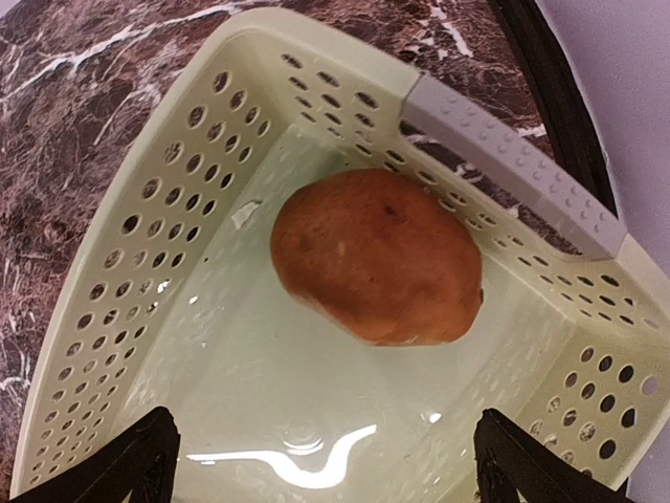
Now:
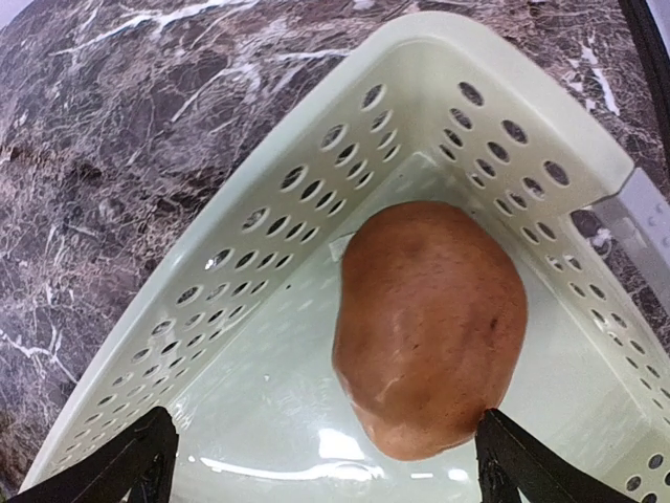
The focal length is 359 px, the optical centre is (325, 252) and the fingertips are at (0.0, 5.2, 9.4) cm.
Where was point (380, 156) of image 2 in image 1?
[253, 132]
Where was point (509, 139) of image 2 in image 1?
[329, 87]
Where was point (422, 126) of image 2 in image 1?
[281, 100]
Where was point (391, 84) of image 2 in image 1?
[235, 70]
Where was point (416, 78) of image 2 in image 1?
[254, 62]
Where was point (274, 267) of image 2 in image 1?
[186, 239]
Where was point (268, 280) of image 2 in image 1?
[185, 252]
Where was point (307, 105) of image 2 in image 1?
[169, 96]
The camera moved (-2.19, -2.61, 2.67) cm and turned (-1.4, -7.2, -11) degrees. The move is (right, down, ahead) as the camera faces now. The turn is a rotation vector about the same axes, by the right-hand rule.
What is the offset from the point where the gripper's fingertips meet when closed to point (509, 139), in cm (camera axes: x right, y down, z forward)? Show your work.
Match in image 1: (329, 87)
Lens distortion: too large to triangulate
Estimated depth ≈ 8.2 cm
Right of the camera ≈ 4.8 cm
Down from the camera ≈ -2.9 cm
From the fingertips = (right, down, depth) - fingertips = (4.8, -2.9, 8.2) - (0.0, 5.2, 9.4) = (4.8, -8.1, -1.2) cm
If I closed now, would that point be between the fingertips? no
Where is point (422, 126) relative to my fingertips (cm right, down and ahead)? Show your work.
Match in image 1: (281, 100)
Lens distortion: too large to triangulate
Estimated depth ≈ 12.0 cm
Right of the camera ≈ 3.5 cm
Down from the camera ≈ -4.5 cm
From the fingertips = (right, down, depth) - fingertips = (3.5, -4.5, 12.0) - (0.0, 5.2, 9.4) = (3.5, -9.7, 2.6) cm
If I closed now, would that point be between the fingertips? no
